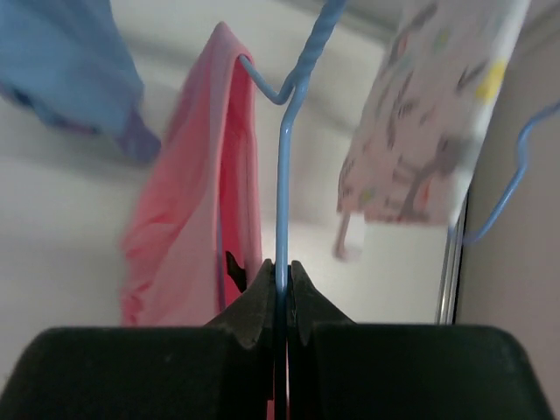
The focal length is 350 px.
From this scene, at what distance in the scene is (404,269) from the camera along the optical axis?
0.53 m

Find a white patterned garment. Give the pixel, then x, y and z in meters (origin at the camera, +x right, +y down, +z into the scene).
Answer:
(429, 105), at (0.120, -0.089, 0.284)

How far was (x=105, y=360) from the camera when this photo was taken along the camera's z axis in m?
0.03

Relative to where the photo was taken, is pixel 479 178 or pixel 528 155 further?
pixel 479 178

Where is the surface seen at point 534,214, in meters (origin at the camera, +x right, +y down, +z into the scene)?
(0.370, 0.004, 0.504)

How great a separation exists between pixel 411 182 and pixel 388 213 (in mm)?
36

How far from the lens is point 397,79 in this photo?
363 millimetres

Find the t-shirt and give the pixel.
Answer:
(197,219)

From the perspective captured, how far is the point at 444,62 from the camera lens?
0.927ft

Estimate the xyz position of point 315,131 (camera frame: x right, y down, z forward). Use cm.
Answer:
(4.7, -12.2, 51.9)

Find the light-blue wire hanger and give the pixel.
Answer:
(282, 166)

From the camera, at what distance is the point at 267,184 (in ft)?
1.60

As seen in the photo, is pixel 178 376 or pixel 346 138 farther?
pixel 346 138

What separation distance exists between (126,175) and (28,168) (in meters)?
0.11

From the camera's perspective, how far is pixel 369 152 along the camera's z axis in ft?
1.24

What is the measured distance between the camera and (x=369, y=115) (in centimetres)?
41.3

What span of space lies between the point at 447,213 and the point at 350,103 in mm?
358

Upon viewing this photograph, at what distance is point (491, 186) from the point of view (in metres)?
0.59

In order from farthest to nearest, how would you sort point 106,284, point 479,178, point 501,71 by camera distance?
point 479,178
point 106,284
point 501,71

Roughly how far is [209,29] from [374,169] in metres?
0.33
